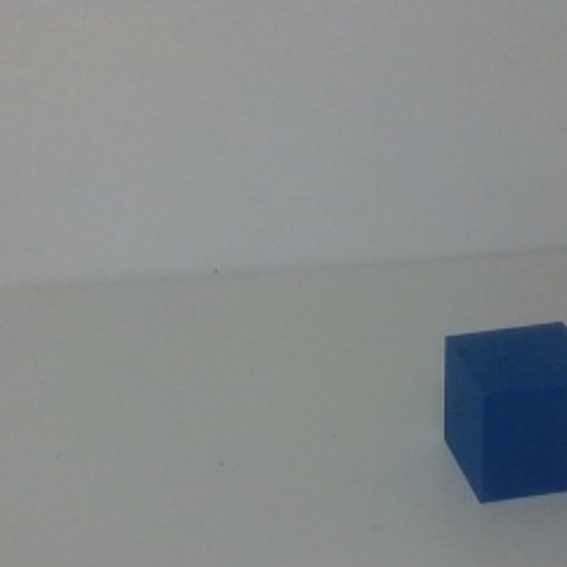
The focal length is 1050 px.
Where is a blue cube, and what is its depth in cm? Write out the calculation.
Position in the image: (531, 385)
Opposite edges: (517, 327), (540, 494)
Size in the image = √((540 − 517)² + (494 − 327)²) = 169 px
Physical size ≈ 6.8 cm
Distance from the camera = focal length × physical size ÷ size in the image = 1050 × 6.8 ÷ 169 = 42.2 cm
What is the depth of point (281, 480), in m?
0.444
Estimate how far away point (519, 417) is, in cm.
39.8
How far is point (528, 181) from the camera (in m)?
0.615
